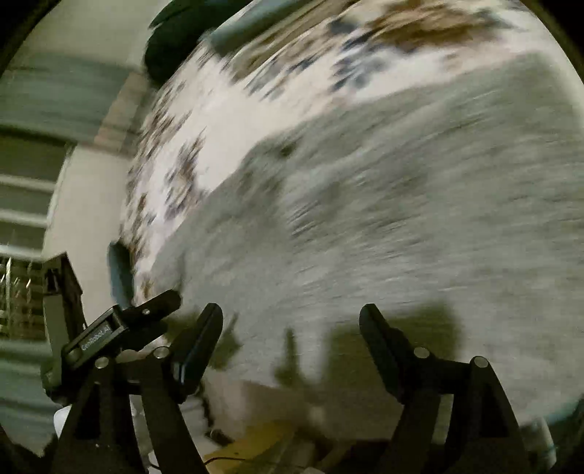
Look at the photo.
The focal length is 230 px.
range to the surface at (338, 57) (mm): 177
